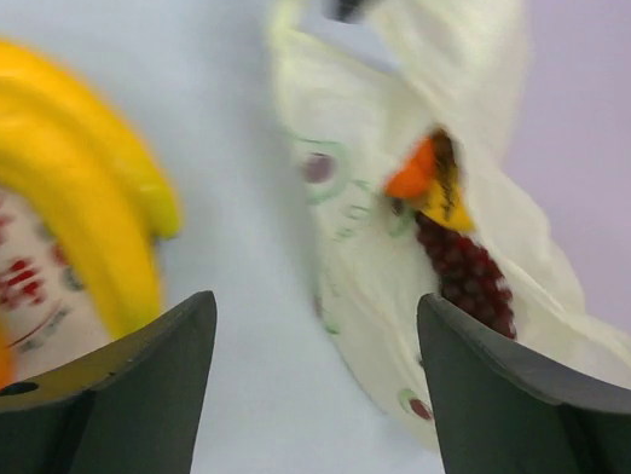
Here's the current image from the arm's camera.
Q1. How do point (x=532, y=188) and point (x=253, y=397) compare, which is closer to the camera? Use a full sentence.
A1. Depth-wise, of point (x=532, y=188) and point (x=253, y=397), the nearer is point (x=253, y=397).

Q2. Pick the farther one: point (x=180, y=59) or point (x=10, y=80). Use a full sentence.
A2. Of point (x=180, y=59) and point (x=10, y=80), the one sitting further away is point (x=180, y=59).

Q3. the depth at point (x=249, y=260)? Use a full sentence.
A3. The estimated depth of point (x=249, y=260) from the camera is 381 mm.

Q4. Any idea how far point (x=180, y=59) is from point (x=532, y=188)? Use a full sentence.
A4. The estimated distance from point (x=532, y=188) to point (x=180, y=59) is 502 mm.

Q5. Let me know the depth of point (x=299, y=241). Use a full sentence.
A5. The estimated depth of point (x=299, y=241) from the camera is 419 mm.

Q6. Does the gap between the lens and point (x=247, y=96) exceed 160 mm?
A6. yes

